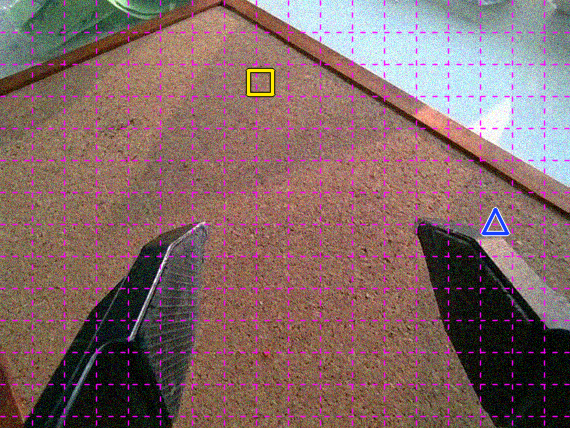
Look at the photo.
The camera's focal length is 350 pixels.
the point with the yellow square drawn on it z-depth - 0.266m
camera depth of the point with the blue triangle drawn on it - 0.191m
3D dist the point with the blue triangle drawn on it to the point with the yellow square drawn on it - 0.186m
